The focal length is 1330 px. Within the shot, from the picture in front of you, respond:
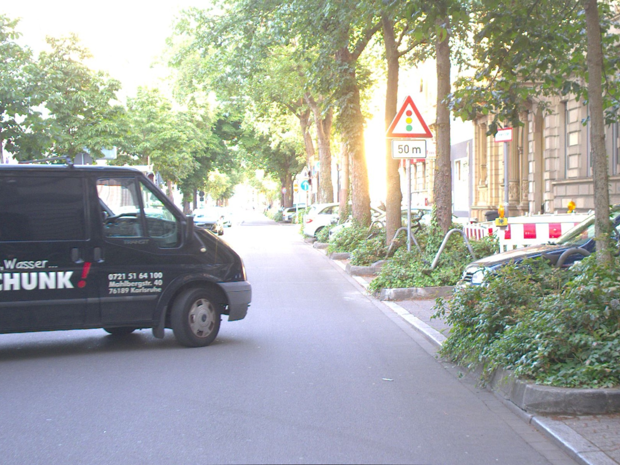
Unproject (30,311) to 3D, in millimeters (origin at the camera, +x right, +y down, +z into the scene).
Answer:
(-2757, 776, 13078)

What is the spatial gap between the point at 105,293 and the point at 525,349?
4.77 m

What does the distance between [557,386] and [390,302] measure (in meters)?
11.5

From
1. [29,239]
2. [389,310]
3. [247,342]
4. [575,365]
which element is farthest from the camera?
[389,310]

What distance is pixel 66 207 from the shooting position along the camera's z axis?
1331cm

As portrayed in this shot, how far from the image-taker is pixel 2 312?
12.9m

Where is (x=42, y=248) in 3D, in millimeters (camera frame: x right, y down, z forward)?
(-2665, 154, 13224)

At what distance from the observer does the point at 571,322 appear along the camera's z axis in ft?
34.6

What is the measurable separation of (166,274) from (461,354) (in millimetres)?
3229

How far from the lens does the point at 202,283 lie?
14.1 m

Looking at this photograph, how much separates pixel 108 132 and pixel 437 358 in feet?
95.5

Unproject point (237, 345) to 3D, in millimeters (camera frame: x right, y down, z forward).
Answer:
(-801, 1246, 14706)

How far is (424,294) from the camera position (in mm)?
20730

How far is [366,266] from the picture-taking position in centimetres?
2866

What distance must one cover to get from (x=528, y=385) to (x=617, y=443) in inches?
61.4

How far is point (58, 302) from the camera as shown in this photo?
13.2 metres

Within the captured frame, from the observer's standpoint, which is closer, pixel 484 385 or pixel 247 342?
pixel 484 385

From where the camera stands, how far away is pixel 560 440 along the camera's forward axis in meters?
8.92

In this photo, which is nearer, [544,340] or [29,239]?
[544,340]

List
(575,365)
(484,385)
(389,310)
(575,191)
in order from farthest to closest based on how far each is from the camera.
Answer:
(575,191) → (389,310) → (484,385) → (575,365)

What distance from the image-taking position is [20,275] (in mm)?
12959

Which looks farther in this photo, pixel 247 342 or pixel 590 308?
pixel 247 342

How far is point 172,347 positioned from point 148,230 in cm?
135
